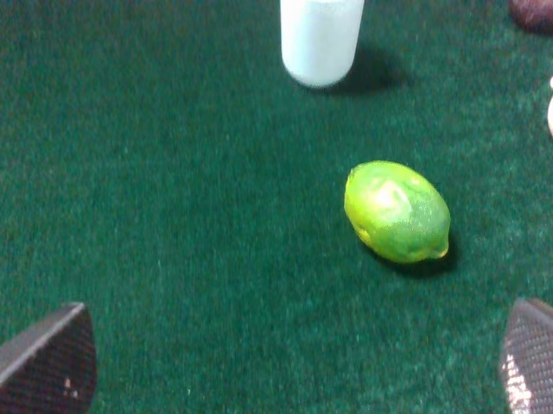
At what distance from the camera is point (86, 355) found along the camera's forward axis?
10.5 cm

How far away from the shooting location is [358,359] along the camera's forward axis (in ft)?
1.183

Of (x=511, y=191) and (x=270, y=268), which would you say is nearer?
(x=270, y=268)

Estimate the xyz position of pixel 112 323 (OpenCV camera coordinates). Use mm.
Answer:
(-116, 85, 374)

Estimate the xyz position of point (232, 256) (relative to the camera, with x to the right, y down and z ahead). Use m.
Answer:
(-0.034, 0.040, 0.401)

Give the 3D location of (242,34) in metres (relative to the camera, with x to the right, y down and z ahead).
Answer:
(-0.034, -0.173, 0.535)

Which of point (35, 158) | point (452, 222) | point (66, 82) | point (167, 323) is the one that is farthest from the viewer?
point (66, 82)

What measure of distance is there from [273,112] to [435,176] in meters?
0.154

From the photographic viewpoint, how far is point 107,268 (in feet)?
1.302

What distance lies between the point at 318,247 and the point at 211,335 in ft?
0.340

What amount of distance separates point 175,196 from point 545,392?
14.24 inches

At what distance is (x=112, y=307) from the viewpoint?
0.381 metres

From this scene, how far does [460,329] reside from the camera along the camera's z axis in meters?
0.372

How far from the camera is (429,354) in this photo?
362mm

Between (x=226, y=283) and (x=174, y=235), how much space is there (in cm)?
5.9

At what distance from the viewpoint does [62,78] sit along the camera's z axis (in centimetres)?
50.3

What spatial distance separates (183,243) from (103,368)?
0.105 meters

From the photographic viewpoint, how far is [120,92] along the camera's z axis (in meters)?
0.493

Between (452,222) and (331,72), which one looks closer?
(452,222)

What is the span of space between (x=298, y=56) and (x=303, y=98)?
0.041 m

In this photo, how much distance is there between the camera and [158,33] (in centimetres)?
53.6

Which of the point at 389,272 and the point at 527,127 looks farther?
the point at 527,127

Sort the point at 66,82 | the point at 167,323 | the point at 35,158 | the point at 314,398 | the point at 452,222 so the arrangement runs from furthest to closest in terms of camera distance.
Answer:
the point at 66,82
the point at 35,158
the point at 452,222
the point at 167,323
the point at 314,398
